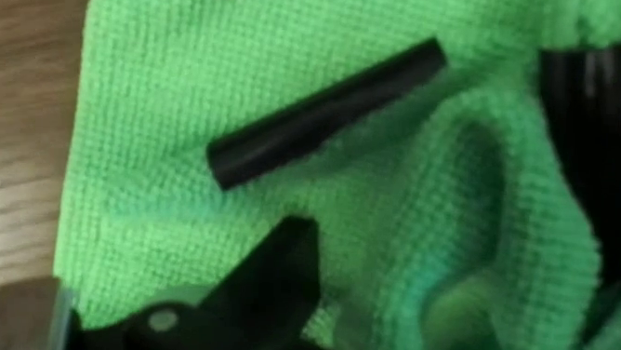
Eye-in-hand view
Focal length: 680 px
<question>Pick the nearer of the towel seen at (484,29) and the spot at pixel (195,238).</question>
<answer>towel seen at (484,29)</answer>
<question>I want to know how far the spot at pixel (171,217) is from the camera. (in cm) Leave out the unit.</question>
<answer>15.6</answer>
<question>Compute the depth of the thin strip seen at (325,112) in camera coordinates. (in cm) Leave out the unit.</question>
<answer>14.1</answer>
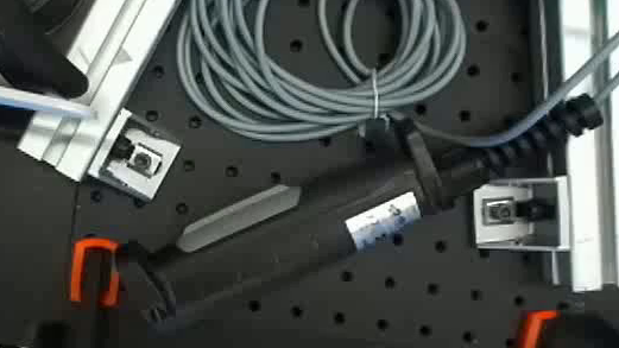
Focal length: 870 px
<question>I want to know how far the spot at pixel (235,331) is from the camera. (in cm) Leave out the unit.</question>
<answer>51.6</answer>
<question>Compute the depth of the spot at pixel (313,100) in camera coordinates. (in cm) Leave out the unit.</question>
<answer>49.8</answer>
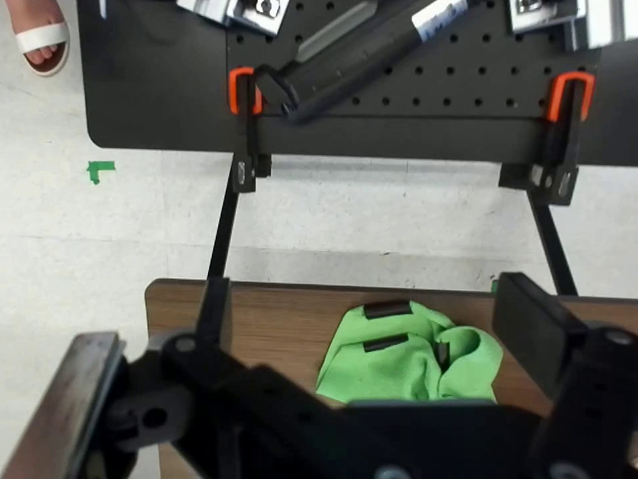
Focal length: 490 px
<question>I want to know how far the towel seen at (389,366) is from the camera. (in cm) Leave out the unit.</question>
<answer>57.3</answer>
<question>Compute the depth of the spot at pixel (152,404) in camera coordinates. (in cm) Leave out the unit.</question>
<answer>10.7</answer>
